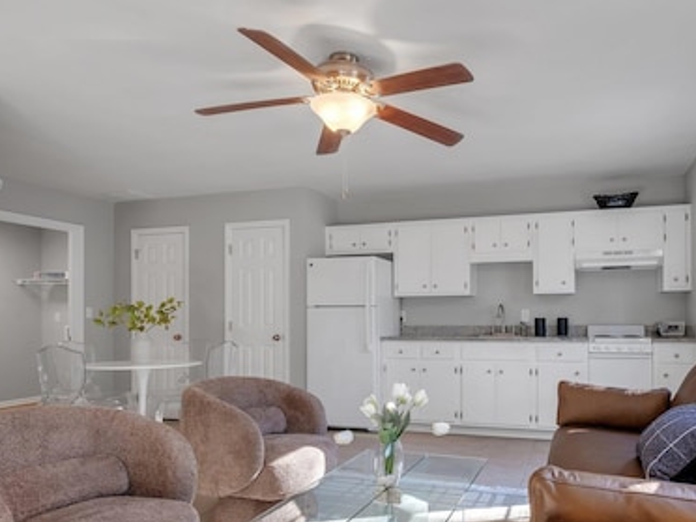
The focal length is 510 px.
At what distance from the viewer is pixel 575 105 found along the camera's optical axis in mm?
3236

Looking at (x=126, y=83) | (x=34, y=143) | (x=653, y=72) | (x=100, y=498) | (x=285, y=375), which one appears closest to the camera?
(x=100, y=498)

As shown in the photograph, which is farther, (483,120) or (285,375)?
(285,375)

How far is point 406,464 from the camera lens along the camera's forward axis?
256cm

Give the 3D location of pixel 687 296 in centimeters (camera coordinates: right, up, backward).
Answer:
(337, -34, -453)

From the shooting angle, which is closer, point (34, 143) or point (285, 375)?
point (34, 143)

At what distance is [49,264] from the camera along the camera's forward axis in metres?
8.22

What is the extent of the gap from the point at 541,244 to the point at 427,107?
2194 millimetres

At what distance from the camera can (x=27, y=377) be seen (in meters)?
7.69

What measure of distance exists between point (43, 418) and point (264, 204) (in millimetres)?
3938

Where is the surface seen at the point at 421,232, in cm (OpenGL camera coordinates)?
(83, 29, -542)

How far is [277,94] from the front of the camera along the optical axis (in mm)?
3361

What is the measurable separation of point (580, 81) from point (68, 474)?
318 cm

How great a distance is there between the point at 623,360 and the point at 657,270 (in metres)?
1.08

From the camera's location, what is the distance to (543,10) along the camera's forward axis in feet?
7.46

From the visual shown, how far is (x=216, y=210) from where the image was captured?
613cm

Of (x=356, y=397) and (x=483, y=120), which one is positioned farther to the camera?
(x=356, y=397)

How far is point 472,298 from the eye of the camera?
5.47 metres

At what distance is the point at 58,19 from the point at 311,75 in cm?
124

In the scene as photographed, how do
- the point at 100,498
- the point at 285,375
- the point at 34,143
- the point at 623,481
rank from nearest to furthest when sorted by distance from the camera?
the point at 623,481 → the point at 100,498 → the point at 34,143 → the point at 285,375

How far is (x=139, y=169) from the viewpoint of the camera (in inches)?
204

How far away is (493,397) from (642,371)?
141 cm

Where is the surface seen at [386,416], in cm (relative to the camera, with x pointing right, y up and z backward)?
(18, -69, -220)
